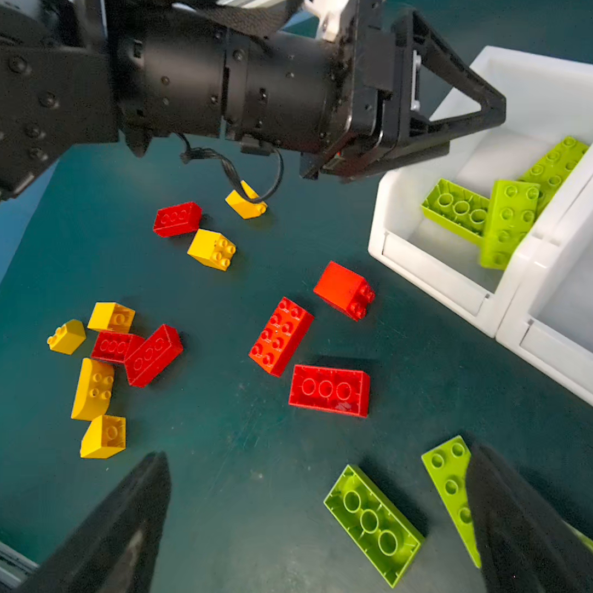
[request] Scanning the photo from top to bottom, do you reach the green brick @ 452,207 before the green lego @ 383,533?
a: no
b: yes
[reply] b
[request] Scanning the photo from the right edge inward, does the green brick @ 452,207 show up later than the red lego @ 288,325?
a: no
b: yes
[reply] a
[request] A person facing the same way as the camera: which side of the red lego @ 288,325 is the green lego @ 383,533 on for them, right or left?
a: right
b: left
[reply] a
[request] With the picture turned half a revolution, where would the gripper lie relative to the green brick @ 452,207, right or left?
a: left
b: right
[reply] b
